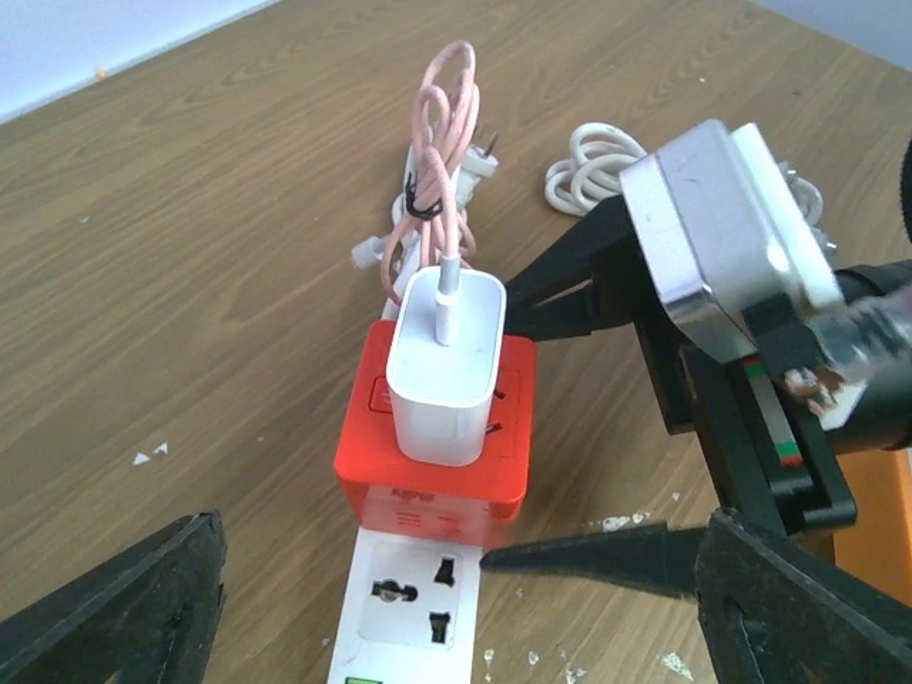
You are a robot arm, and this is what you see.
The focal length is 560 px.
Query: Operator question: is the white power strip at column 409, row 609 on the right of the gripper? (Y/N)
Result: N
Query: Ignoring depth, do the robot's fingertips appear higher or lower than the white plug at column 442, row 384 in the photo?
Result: Lower
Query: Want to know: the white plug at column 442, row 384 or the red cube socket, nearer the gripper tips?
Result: The white plug
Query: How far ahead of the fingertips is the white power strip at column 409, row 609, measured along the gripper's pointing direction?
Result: Roughly 7.3 cm
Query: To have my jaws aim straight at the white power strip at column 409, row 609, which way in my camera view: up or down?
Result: Down
